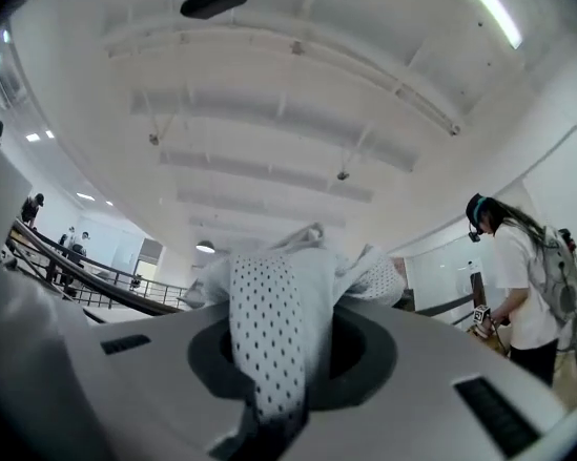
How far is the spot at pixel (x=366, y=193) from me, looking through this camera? Approximately 3.90 m
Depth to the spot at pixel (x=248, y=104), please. Approximately 2.08 m
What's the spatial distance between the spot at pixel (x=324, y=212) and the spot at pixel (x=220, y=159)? Approximately 3.29 m
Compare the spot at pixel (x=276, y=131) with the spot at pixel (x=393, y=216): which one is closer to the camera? The spot at pixel (x=276, y=131)
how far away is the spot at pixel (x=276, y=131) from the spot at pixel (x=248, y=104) Approximately 0.72 m
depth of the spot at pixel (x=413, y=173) Approximately 2.71 m
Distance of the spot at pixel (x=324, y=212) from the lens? Approximately 4.81 m
